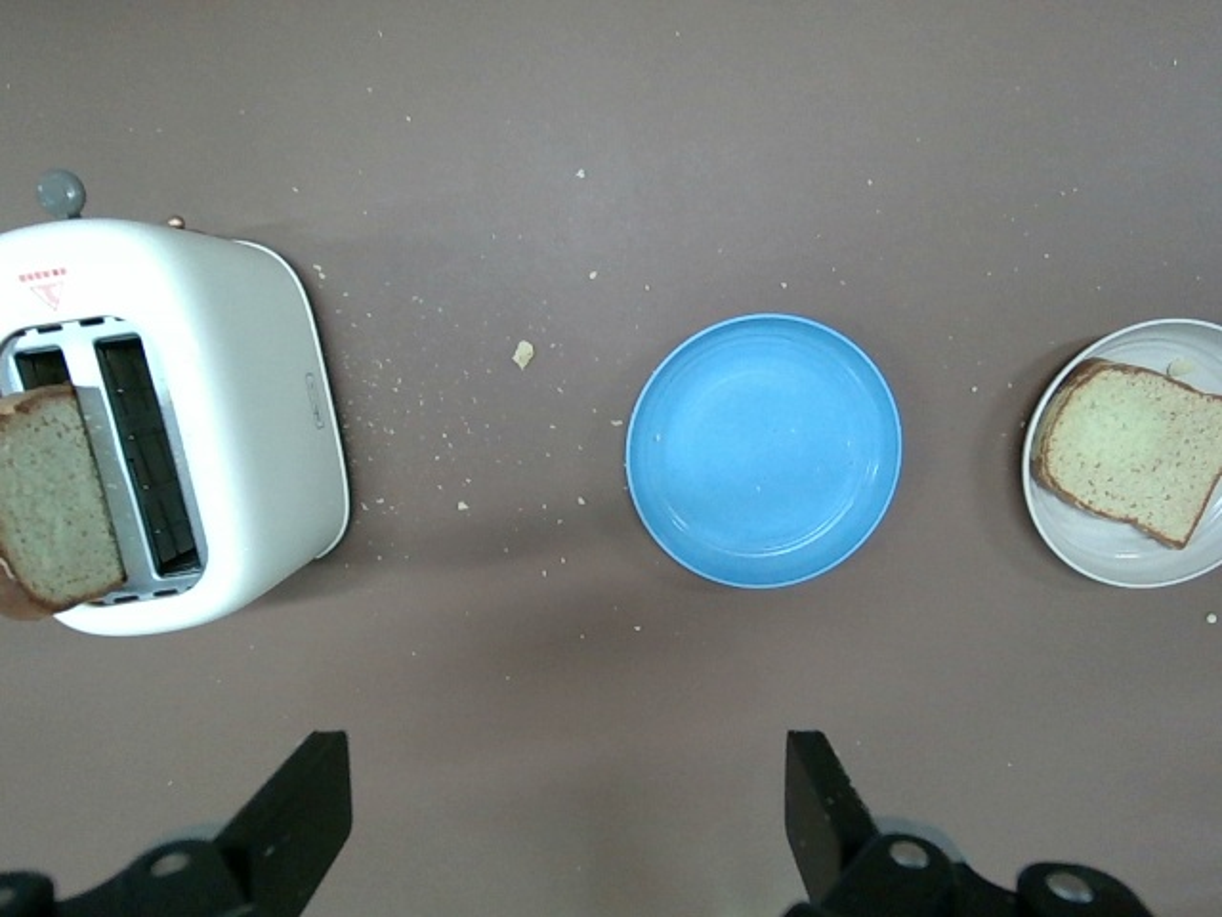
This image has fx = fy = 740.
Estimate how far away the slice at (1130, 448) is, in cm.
52.6
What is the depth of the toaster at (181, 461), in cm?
38.6
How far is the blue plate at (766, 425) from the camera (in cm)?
53.7
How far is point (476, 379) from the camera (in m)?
0.541
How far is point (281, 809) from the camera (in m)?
0.120
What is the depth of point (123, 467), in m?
0.392
